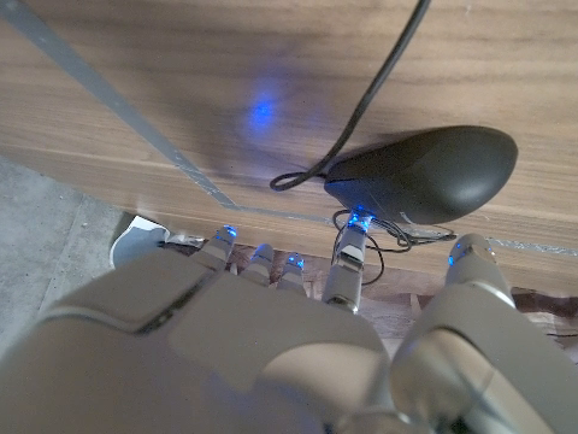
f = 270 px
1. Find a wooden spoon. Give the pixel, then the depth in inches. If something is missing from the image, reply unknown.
unknown
